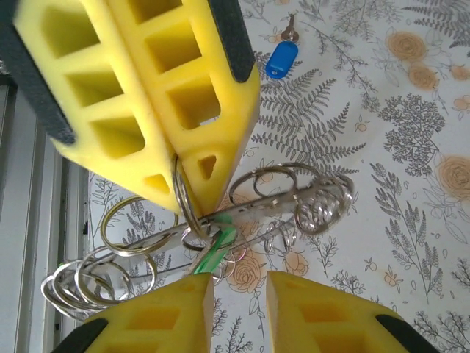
How far in front of the end effector tip, along its axis, is the blue key at (283,56)? No need to be exact. Answer: approx. 9 in
Determine, in the wrist camera frame, whether the TCP must shift up or down to point straight at the blue key at (283,56). Answer: up
Which side would I find the blue key at (283,56) on relative to my fingers, left or right? Answer: right
